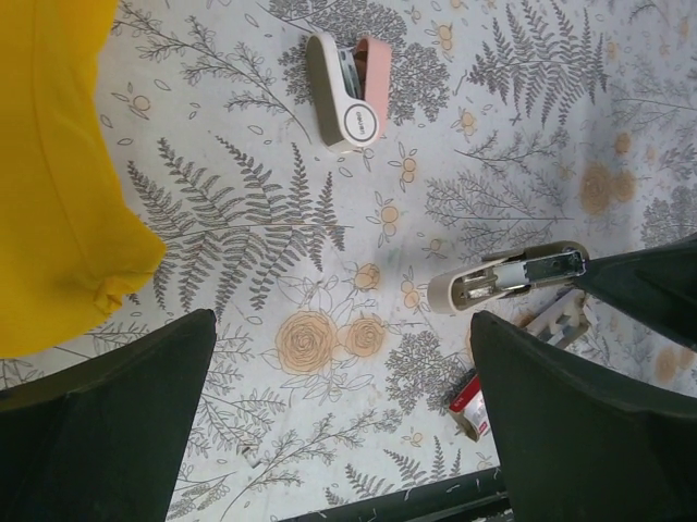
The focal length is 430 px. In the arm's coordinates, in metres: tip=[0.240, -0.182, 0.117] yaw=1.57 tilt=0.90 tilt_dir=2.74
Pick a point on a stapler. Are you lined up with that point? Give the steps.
Stapler: at (350, 82)
Going straight down, the gripper lands at: (260, 286)
Gap right in the image ≈ 0.046 m
Gap up in the image ≈ 0.117 m
Image right, in the arm's axes = (cos(yaw), sin(yaw)) = (cos(1.57), sin(1.57)) = (0.001, 1.000)
Image up, in the arm's axes = (-sin(yaw), cos(yaw)) = (-1.000, 0.001)
Move = gap right * image right + gap up * image up = 0.046 * (0.001, 1.000) + 0.117 * (-1.000, 0.001) = (-0.117, 0.046) m
Target = tip + move = (0.240, -0.182) + (-0.117, 0.046) = (0.123, -0.136) m
Length of the move = sqrt((-0.117)^2 + 0.046^2) = 0.126 m
Lined up (within 0.02 m)? 0.126 >= 0.02, so no
